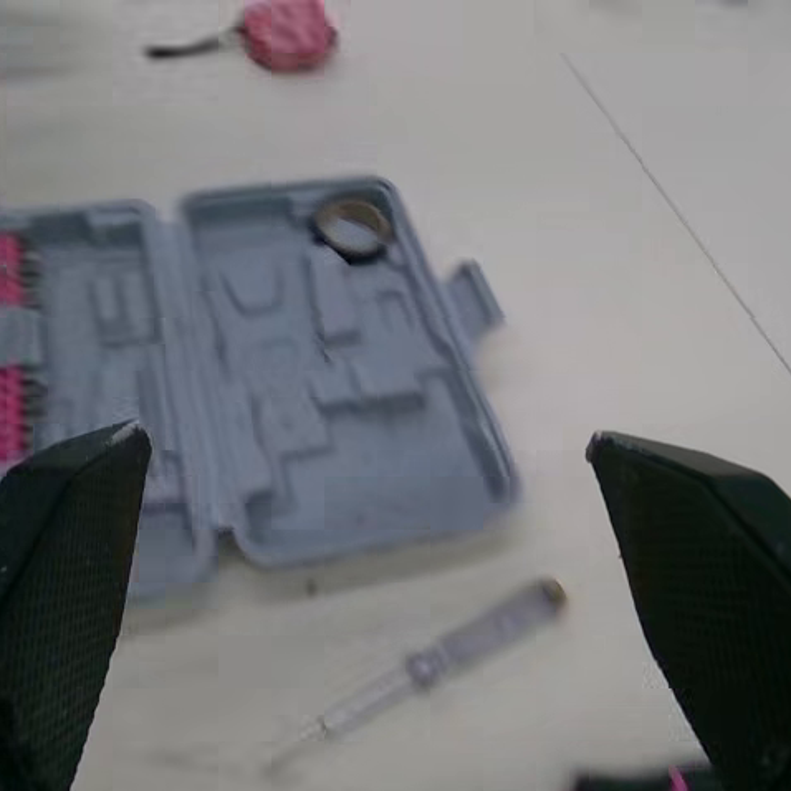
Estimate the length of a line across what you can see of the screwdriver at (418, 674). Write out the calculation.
Actual span ≈ 13.0 cm
Opposite edges: (267, 763), (562, 590)
Span in the image = √((562 - 267)² + (763 - 590)²) = 342 px
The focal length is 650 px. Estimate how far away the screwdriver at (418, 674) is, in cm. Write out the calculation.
Depth = focal length · actual span / span in the image = 650 · 13.0 / 342 = 24.7 cm
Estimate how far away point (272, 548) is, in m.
0.24
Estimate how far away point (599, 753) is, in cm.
24.0
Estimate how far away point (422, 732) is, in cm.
23.9
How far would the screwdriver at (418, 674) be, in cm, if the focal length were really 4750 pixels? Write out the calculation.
Depth = focal length · actual span / span in the image = 4750 · 13.0 / 342 = 180.6 cm
